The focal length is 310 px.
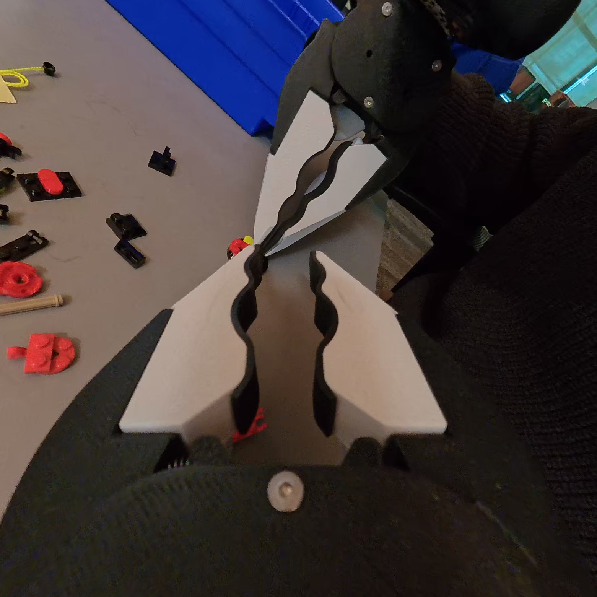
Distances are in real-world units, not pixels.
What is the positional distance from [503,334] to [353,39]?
0.677 ft

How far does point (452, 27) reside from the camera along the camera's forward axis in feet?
0.444

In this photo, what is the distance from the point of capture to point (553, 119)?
0.288 metres

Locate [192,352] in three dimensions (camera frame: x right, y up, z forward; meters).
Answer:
(-0.028, -0.014, 0.081)

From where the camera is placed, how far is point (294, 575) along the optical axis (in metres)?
0.044

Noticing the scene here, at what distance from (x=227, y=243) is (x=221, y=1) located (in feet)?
0.655

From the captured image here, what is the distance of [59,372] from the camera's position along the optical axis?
0.132 m

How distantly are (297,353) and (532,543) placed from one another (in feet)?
0.546

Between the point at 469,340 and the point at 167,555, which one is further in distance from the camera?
the point at 469,340

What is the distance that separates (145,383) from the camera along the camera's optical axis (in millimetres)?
73

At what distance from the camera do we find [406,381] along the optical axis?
0.076m

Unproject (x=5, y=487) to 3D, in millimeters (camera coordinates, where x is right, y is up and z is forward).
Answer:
(-103, -66, 109)

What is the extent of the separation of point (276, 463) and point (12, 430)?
117 millimetres

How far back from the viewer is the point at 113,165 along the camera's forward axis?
0.195 meters

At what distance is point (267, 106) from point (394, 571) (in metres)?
0.322

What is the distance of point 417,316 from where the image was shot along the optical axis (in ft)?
0.934

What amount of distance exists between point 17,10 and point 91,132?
0.382 ft

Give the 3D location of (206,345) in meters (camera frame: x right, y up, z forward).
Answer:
(-0.025, -0.012, 0.083)

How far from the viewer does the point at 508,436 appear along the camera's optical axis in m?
0.066
